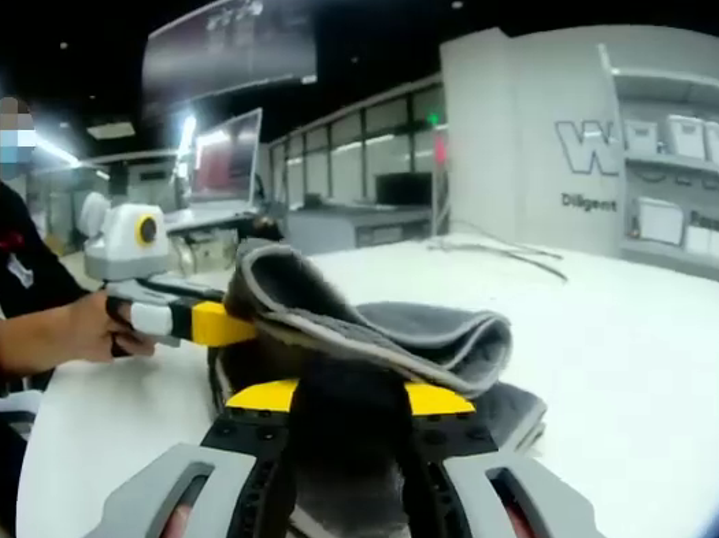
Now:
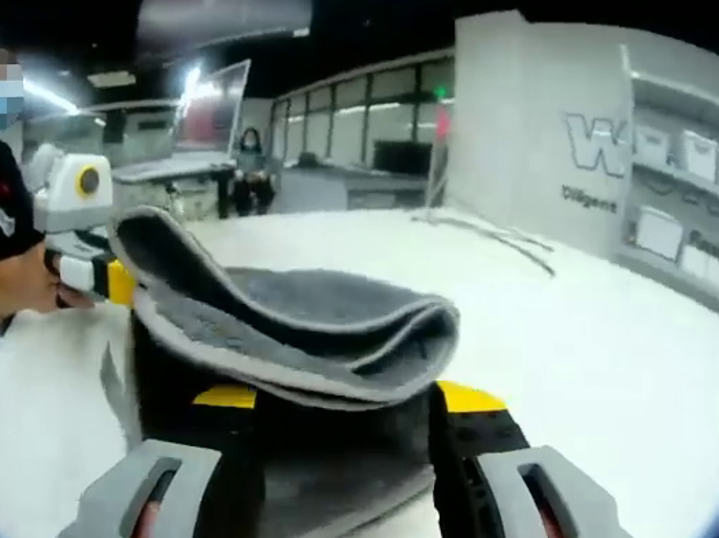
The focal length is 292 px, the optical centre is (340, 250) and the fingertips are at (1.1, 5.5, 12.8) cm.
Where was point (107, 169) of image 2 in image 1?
[162, 218]
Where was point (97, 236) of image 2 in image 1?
[158, 283]
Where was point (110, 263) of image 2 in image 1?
[195, 306]
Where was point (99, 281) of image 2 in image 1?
[178, 325]
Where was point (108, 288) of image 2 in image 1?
[192, 331]
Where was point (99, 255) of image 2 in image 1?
[175, 300]
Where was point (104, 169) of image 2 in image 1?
[160, 218]
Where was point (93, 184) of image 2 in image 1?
[151, 233]
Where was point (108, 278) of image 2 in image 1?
[192, 322]
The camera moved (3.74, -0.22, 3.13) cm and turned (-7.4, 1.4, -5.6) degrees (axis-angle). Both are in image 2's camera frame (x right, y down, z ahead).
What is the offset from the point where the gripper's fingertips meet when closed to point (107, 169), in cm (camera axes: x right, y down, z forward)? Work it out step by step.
Same point in image 1: (162, 218)
Lens distortion: too large to triangulate
Depth ≈ 18.8 cm
Right of the camera ≈ -20.5 cm
Down from the camera ≈ -7.2 cm
Offset = (right, down, depth) - fingertips = (-20.5, -7.2, 18.8) - (1.1, 5.5, 12.8) = (-21.6, -12.7, 6.0) cm
Between the fingers? no
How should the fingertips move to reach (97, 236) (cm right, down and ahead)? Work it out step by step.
Same point in image 1: (158, 283)
Lens distortion: too large to triangulate
Depth ≈ 18.6 cm
Right of the camera ≈ -20.9 cm
Down from the camera ≈ -1.2 cm
Offset = (right, down, depth) - fingertips = (-20.9, -1.2, 18.6) - (1.1, 5.5, 12.8) = (-22.0, -6.7, 5.8) cm
Between the fingers? no
